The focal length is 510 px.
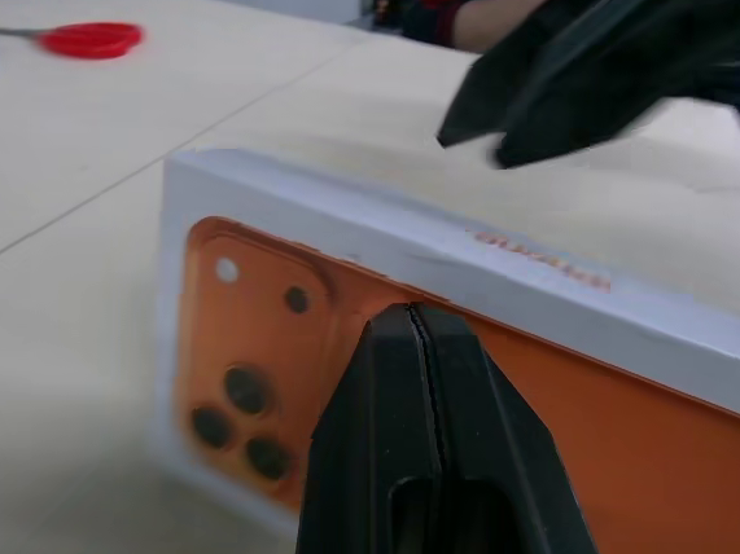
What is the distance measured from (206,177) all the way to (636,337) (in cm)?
9.5

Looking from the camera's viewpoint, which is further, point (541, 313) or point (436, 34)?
point (436, 34)

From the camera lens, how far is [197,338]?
129 mm

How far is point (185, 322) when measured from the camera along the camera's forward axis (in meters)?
0.130

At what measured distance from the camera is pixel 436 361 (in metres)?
0.072

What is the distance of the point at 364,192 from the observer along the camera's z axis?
0.391ft

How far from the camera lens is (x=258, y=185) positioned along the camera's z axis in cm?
11.4

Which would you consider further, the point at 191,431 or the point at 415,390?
the point at 191,431

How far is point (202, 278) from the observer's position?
125mm

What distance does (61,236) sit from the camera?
26.2cm

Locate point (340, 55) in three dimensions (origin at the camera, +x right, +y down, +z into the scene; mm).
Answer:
(-35, -259, 591)

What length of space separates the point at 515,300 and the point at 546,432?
36mm

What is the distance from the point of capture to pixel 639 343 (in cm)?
9.0

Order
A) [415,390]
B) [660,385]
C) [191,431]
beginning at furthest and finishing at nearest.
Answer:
[191,431], [660,385], [415,390]

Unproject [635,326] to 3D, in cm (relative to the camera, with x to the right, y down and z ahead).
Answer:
(4.6, 0.9, 8.9)

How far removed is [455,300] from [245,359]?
0.182 feet

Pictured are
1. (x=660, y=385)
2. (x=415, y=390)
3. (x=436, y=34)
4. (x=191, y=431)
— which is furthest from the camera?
(x=436, y=34)

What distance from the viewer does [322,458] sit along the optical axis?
63 millimetres

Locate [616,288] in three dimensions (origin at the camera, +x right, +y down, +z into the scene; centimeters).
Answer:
(4.8, 0.2, 10.0)

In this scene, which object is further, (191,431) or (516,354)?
(191,431)

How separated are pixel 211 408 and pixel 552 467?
9.8 cm

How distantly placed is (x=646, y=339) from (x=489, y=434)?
0.044 meters
